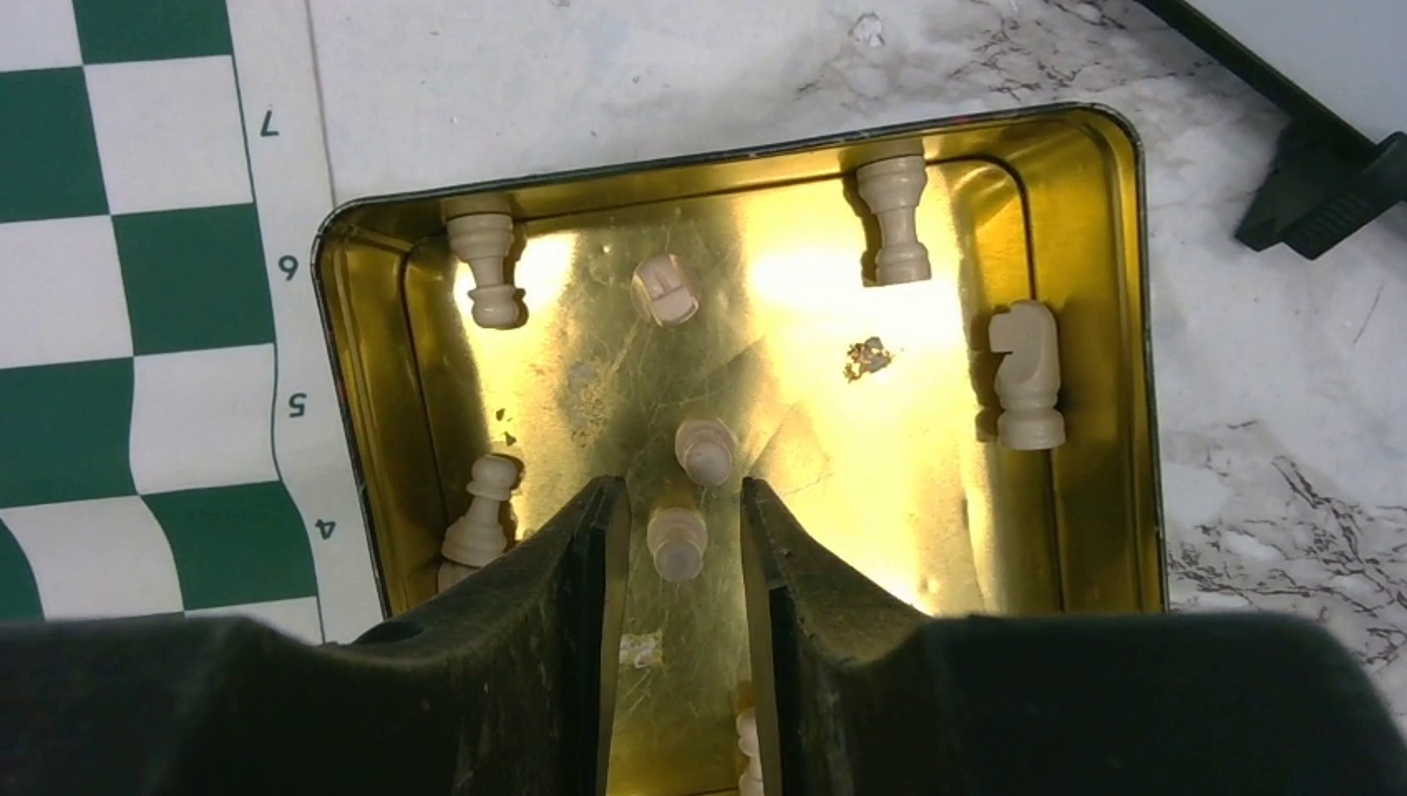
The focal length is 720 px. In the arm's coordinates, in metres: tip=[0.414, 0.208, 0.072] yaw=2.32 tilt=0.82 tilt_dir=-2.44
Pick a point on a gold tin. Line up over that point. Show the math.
Gold tin: at (1102, 332)
Going straight down, the gripper lands at: (682, 470)
Offset right in the image ≈ 0.098 m
Offset up in the image ≈ 0.033 m
Image right, in the arm's axes = (cos(yaw), sin(yaw)) = (cos(2.32), sin(2.32)) = (-0.681, 0.732)
Image up, in the arm's axes = (-sin(yaw), cos(yaw)) = (-0.732, -0.681)
Move = offset right × image right + offset up × image up = 0.098 × (-0.681, 0.732) + 0.033 × (-0.732, -0.681) = (-0.091, 0.049) m
Target = tip + move = (0.414, 0.208) + (-0.091, 0.049) = (0.323, 0.257) m
Length of the move = √((-0.091)² + 0.049²) = 0.103 m
Lined up before moving (within 0.02 m)? 0.103 ≥ 0.02, so no
